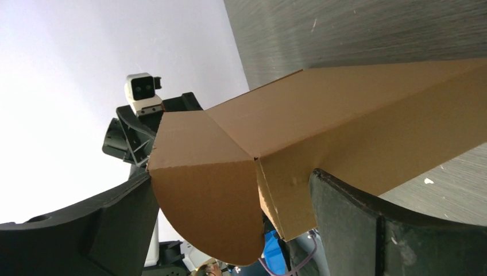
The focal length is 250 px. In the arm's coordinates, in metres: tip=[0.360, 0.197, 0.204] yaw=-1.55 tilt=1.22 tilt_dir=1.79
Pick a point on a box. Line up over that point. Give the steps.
Box: pixel (371, 123)
Going straight down, the gripper lands at: (479, 84)
Error right in the image: about 0.005 m, ignoring height (the point only appears left of the landing spot because of the viewpoint)
Error up in the image: about 0.012 m, ignoring height (the point only appears below the landing spot because of the viewpoint)
Image right, in the arm's axes = (cos(yaw), sin(yaw)) = (cos(-1.55), sin(-1.55)) = (0.021, -1.000)
Image up, in the arm's axes = (-sin(yaw), cos(yaw)) = (1.000, 0.021)
Move = error right * image right + error up * image up = 0.005 * (0.021, -1.000) + 0.012 * (1.000, 0.021) = (0.012, -0.005) m
Target = tip + move = (0.360, 0.197) + (0.012, -0.005) = (0.372, 0.192) m
Length of the move = sqrt(0.012^2 + (-0.005)^2) = 0.013 m
Already lined up (within 0.02 m)? 0.013 < 0.02, so yes
